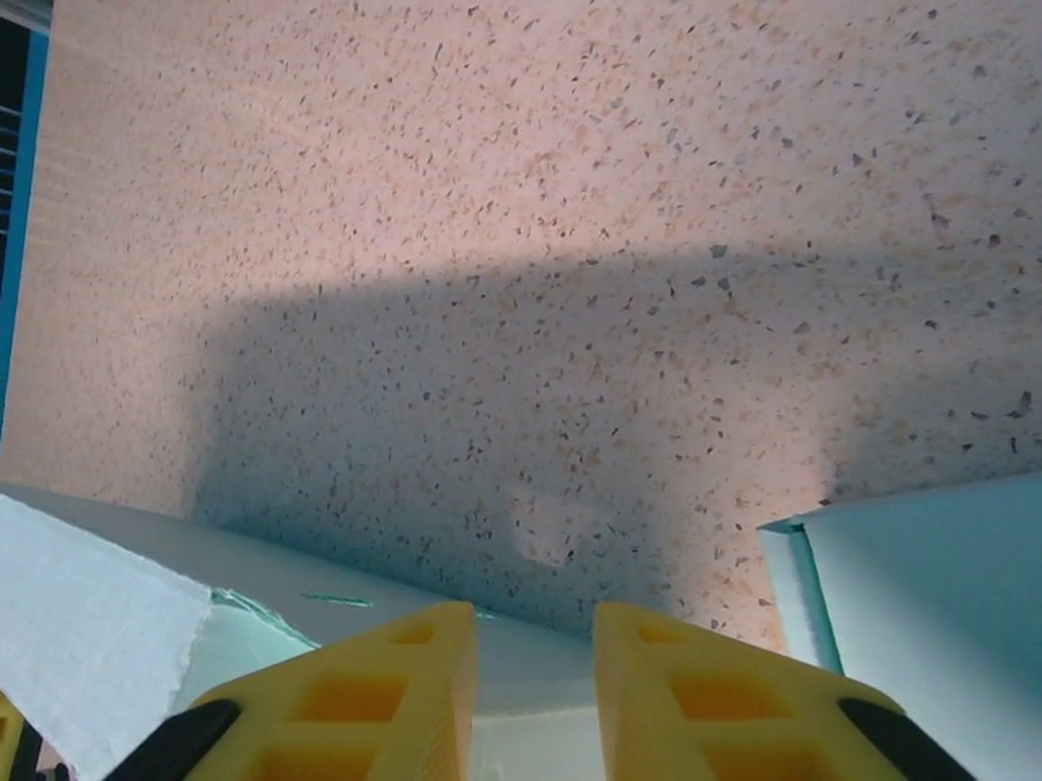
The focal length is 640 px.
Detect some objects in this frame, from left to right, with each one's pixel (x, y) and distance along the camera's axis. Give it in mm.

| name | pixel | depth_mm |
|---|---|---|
| white cardboard box | [113, 620] | 127 |
| white cardboard box | [932, 599] | 96 |

